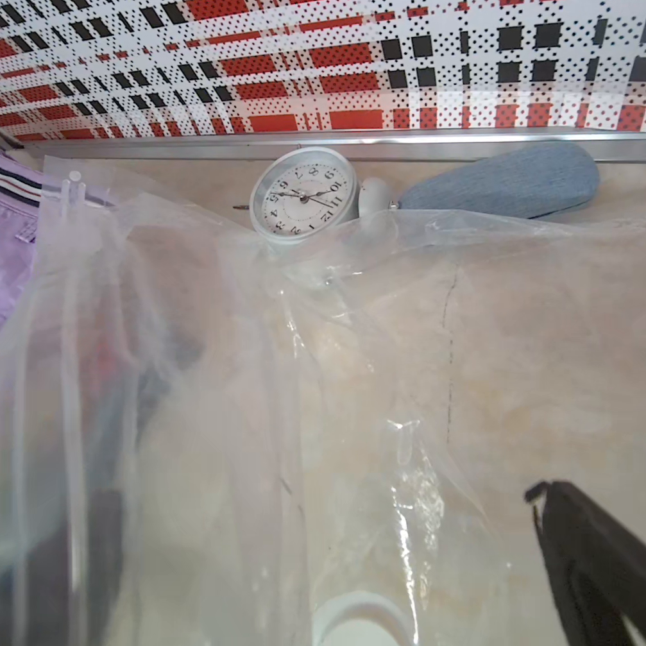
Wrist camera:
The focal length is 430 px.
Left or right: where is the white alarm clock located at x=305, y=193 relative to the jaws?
Left.

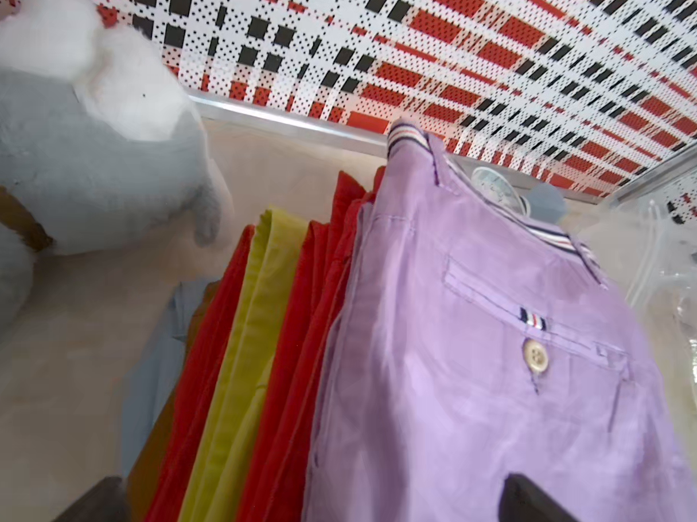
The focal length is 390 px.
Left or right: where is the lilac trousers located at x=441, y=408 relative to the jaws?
Right.

